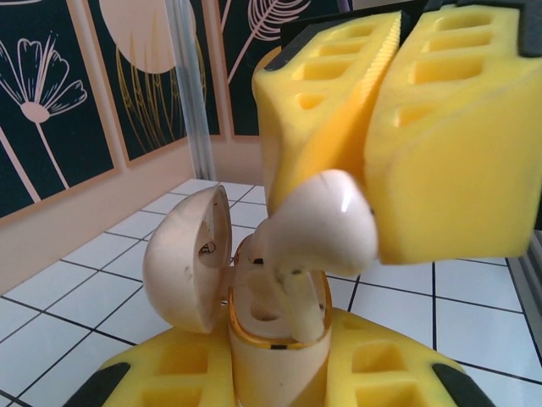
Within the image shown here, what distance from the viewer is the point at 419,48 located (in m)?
0.064

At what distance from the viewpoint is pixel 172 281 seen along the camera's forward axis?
0.232 ft

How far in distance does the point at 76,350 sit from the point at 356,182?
46.8 centimetres

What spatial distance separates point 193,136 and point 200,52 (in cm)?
20.9

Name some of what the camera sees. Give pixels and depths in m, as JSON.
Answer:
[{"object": "cream earbud", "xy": [322, 224], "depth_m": 0.041}, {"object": "cream charging case", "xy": [275, 360], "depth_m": 0.069}]

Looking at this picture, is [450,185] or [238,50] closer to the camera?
[450,185]

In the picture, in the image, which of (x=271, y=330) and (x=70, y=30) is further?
(x=70, y=30)

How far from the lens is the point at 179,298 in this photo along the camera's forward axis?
7.1 centimetres

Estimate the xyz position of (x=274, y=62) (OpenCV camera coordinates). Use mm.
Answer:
(1, -34, 78)

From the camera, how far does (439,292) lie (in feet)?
1.465

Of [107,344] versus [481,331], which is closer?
[481,331]

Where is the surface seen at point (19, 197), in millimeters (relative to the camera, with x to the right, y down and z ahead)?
(-390, -12, 519)

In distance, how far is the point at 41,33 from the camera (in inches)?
20.55

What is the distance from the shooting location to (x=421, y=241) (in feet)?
0.153

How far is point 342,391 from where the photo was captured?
0.062 m

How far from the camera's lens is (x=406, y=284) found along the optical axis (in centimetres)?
46.6

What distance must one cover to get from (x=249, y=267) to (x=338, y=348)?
0.027m

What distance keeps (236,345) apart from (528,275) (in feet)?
1.776
